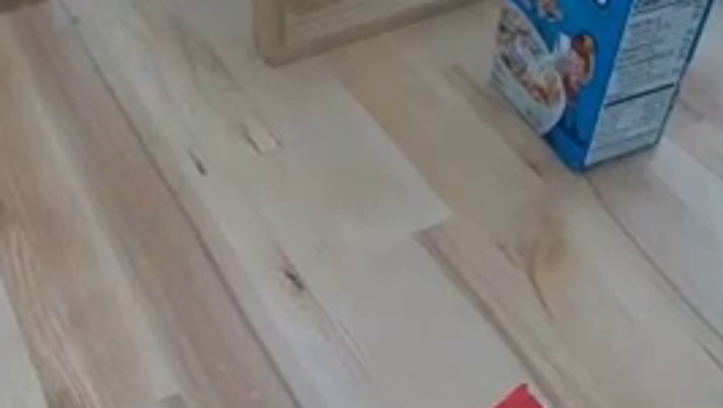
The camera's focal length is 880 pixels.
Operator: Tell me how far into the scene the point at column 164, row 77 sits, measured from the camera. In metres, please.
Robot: 0.434 m, roughly.
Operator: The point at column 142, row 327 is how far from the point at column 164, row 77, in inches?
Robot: My estimate is 6.1 in.
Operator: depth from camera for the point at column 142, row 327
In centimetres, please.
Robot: 32.5 cm, roughly.
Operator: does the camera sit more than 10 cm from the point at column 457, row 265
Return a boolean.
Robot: True
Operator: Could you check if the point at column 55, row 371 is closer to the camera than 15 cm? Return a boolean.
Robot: False
